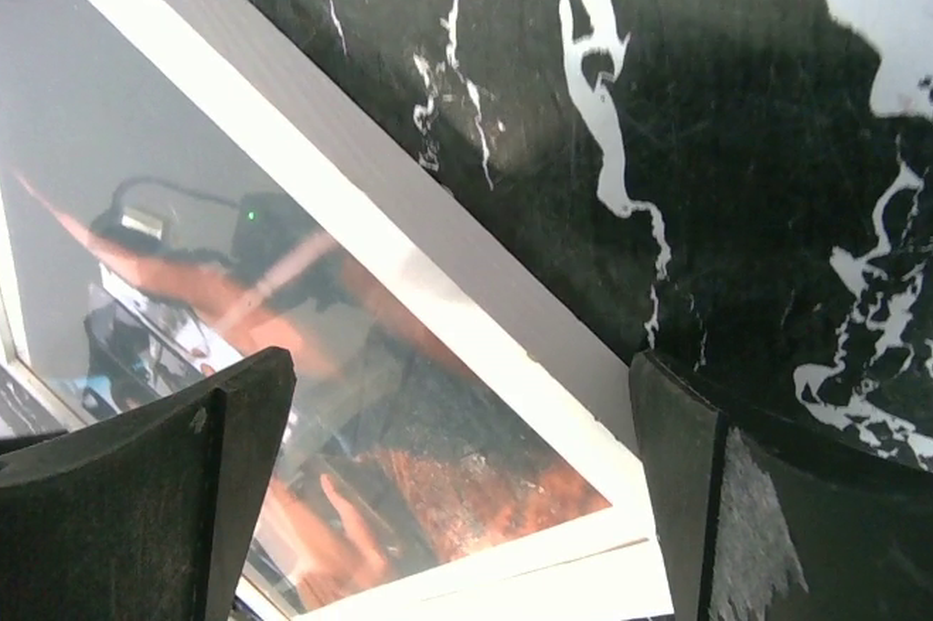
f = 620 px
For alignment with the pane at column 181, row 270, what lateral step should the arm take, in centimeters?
I'd say 11.3 cm left.
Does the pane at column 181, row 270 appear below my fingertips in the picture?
No.
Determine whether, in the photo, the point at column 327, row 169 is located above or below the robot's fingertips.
In the photo, the point at column 327, row 169 is above the robot's fingertips.
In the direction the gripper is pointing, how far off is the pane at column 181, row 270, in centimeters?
About 8.0 cm along the axis.
